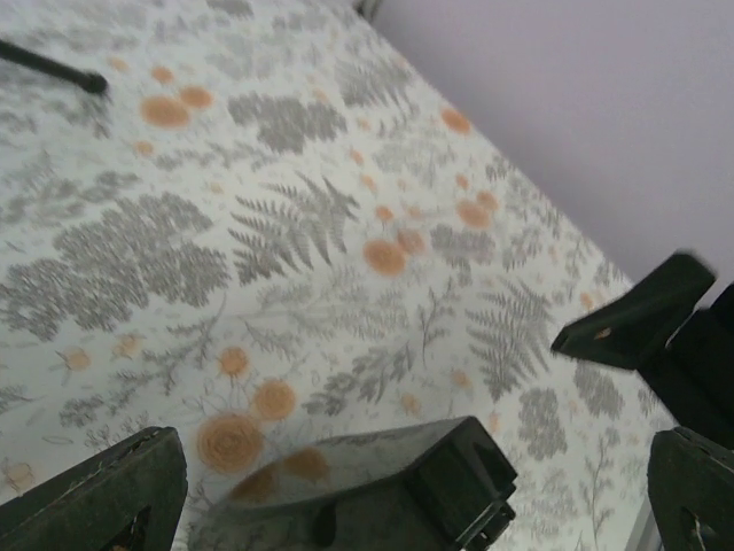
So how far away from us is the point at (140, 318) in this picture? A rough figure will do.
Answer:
0.35 metres.
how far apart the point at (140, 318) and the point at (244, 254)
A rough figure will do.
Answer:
0.09 metres.
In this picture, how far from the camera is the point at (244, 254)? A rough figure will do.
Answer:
0.41 metres.
